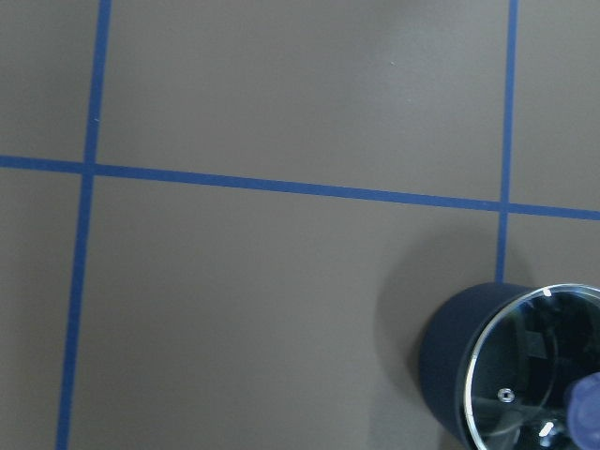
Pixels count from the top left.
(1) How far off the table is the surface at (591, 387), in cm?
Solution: It's 13.5 cm up.
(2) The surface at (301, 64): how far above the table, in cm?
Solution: Its height is 0.0 cm.
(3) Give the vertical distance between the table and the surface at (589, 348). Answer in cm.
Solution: It's 5.4 cm up.
